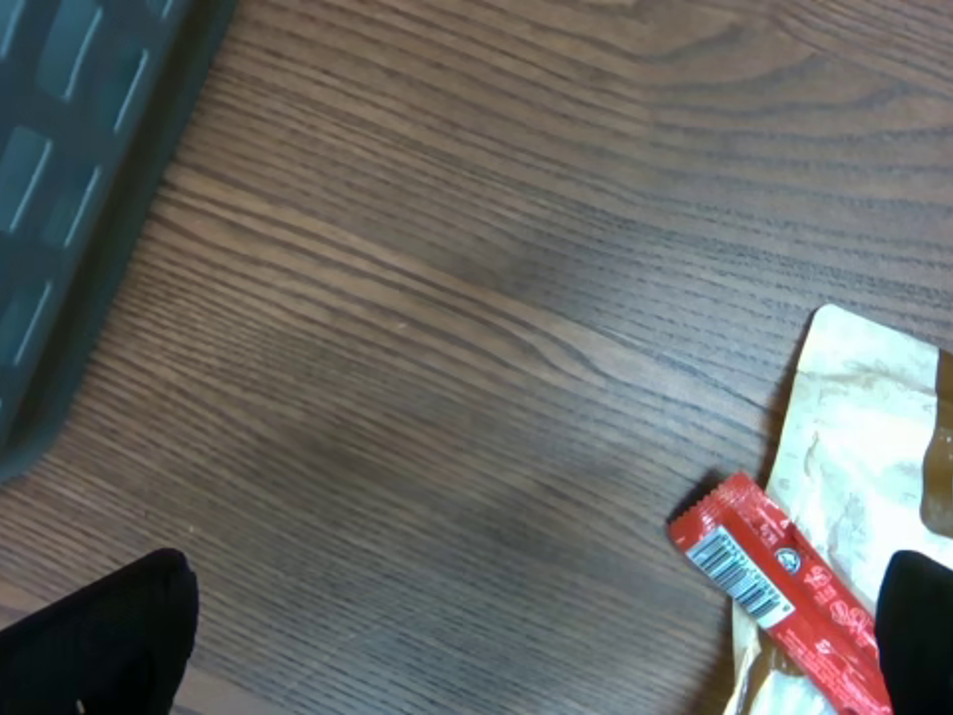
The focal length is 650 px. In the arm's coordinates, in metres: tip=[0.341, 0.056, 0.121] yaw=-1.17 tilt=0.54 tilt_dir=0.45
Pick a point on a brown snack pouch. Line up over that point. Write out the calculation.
Brown snack pouch: pixel (952, 459)
Where the gripper would land: (535, 487)
Offset right in the picture ≈ 0.131 m
Offset up in the picture ≈ 0.013 m
Picture right, in the arm's axes = (cos(yaw), sin(yaw)) = (cos(-1.17), sin(-1.17)) = (0.390, -0.921)
Picture up, in the arm's axes = (-sin(yaw), cos(yaw)) = (0.921, 0.390)
Move = offset right · picture right + offset up · picture up = 0.131 · (0.390, -0.921) + 0.013 · (0.921, 0.390) = (0.063, -0.116) m
Goal = tip + move = (0.341, 0.056) + (0.063, -0.116) = (0.404, -0.060) m
Distance to move = √(0.063² + (-0.116)²) = 0.132 m
Lined up already (within 0.02 m)? 0.132 ≥ 0.02, so no
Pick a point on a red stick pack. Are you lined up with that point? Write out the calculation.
Red stick pack: pixel (735, 535)
Where the gripper would land: (535, 487)
Offset right in the picture ≈ 0.064 m
Offset up in the picture ≈ -0.012 m
Picture right, in the arm's axes = (cos(yaw), sin(yaw)) = (cos(-1.17), sin(-1.17)) = (0.390, -0.921)
Picture up, in the arm's axes = (-sin(yaw), cos(yaw)) = (0.921, 0.390)
Move = offset right · picture right + offset up · picture up = 0.064 · (0.390, -0.921) + (-0.012) · (0.921, 0.390) = (0.014, -0.064) m
Goal = tip + move = (0.341, 0.056) + (0.014, -0.064) = (0.355, -0.008) m
Distance to move = √(0.014² + (-0.064)²) = 0.066 m
Lined up (within 0.02 m)? 0.066 ≥ 0.02, so no
